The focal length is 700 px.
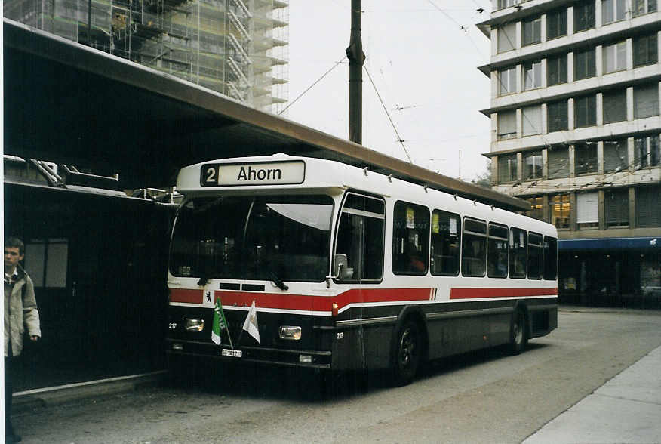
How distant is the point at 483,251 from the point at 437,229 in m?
2.15

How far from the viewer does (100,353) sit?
1178 centimetres

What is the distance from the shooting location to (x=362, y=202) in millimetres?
9016

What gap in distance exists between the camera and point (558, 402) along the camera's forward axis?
899 cm

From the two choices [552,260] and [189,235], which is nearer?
[189,235]

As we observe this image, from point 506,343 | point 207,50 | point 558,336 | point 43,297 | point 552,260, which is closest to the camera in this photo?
point 43,297

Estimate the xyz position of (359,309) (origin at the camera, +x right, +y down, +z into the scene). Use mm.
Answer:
(368, 1115, 8812)

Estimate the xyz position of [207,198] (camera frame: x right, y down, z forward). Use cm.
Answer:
(-164, -31, 924)

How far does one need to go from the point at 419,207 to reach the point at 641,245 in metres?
33.8

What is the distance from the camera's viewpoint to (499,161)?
170 ft

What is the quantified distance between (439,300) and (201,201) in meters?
4.19

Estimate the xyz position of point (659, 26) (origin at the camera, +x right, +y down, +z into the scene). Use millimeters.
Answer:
(20610, -12234, 43594)

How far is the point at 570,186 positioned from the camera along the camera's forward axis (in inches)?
1860

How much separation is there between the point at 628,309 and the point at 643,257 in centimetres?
542

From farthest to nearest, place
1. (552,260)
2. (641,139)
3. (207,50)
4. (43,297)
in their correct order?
1. (207,50)
2. (641,139)
3. (552,260)
4. (43,297)

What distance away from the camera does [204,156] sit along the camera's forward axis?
12938 millimetres

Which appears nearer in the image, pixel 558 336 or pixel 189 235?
pixel 189 235

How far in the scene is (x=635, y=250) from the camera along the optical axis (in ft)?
138

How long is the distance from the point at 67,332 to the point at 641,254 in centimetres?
3987

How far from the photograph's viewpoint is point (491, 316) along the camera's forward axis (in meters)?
13.3

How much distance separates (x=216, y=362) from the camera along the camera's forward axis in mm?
8859

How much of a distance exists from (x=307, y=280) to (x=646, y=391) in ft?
17.5

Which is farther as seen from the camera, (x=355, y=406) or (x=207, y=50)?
(x=207, y=50)
